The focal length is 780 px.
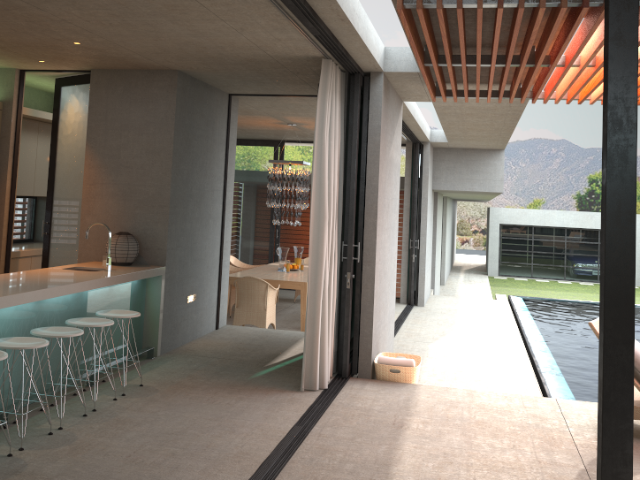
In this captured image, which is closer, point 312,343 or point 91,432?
point 91,432

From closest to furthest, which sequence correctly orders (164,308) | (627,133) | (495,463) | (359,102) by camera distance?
(627,133) < (495,463) < (359,102) < (164,308)

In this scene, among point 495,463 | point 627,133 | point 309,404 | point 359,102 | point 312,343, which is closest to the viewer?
point 627,133

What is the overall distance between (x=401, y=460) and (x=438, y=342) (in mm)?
6515

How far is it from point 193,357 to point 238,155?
9.64m

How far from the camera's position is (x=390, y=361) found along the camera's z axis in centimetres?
772

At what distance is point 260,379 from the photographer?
7.35 m

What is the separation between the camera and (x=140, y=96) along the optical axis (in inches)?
318

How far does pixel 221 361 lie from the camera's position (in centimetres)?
801

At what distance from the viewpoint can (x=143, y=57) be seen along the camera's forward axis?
7357mm

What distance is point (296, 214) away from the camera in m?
13.1

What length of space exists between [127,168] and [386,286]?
3097 millimetres

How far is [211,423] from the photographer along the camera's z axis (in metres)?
5.87

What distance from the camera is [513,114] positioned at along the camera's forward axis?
1057 centimetres

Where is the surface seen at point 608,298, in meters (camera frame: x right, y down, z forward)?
(1.23, 0.24, 3.45)

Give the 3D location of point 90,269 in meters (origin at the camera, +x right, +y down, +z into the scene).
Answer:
(-2.23, 0.28, 7.59)

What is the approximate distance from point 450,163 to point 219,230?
8.48 metres

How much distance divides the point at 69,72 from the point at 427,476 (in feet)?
19.3

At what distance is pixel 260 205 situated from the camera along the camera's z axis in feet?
56.4

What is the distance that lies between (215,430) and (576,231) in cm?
2837

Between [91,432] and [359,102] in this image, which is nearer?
[91,432]

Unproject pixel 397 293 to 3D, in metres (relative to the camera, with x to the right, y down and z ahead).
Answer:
(1.96, 1.34, 20.36)

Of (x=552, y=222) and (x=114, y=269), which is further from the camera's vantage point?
(x=552, y=222)
